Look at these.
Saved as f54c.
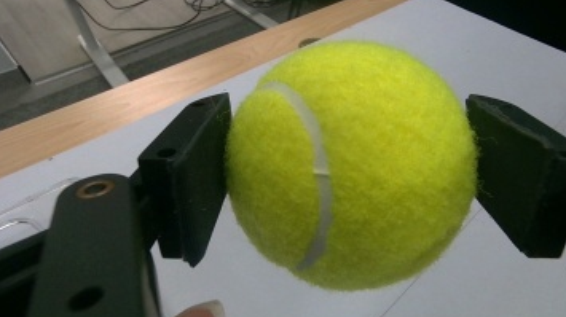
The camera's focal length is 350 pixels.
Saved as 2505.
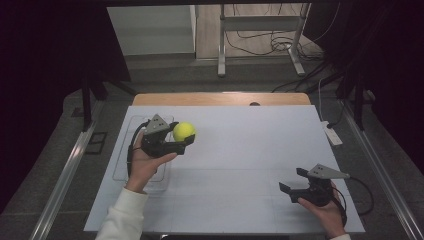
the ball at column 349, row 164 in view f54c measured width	68 mm
